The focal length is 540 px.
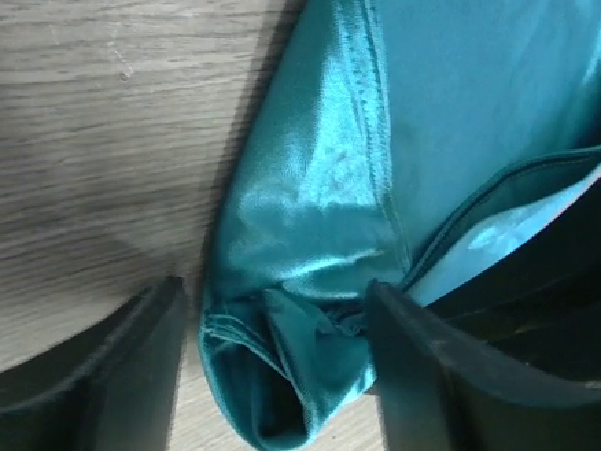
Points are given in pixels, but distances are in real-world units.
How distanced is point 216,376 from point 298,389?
29 mm

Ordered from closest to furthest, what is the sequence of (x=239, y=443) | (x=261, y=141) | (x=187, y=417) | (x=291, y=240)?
(x=261, y=141) < (x=291, y=240) < (x=187, y=417) < (x=239, y=443)

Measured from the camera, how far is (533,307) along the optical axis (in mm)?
175

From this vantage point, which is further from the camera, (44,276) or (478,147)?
(478,147)

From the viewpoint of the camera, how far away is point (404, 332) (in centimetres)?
10.6

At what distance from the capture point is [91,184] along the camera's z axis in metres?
0.121

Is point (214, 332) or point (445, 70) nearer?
point (214, 332)

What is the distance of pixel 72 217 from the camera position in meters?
0.121

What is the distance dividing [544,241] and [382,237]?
5.4 cm

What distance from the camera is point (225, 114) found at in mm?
137

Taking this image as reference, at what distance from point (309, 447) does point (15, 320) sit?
7.19 inches

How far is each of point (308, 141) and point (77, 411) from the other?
3.80 inches

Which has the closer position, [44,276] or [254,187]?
[44,276]

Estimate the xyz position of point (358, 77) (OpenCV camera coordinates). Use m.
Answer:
(0.016, -0.041, 0.148)

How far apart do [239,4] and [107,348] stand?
82 mm

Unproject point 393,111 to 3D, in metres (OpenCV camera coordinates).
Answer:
(0.031, -0.038, 0.179)

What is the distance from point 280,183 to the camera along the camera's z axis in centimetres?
15.2

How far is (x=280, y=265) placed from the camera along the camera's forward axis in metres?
0.168

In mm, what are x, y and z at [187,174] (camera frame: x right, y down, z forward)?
(-29, -13, 138)

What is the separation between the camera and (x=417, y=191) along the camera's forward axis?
0.690 feet

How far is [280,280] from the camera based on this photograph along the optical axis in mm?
170

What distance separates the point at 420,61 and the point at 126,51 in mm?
101

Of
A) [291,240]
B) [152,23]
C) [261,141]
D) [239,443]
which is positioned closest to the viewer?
[152,23]
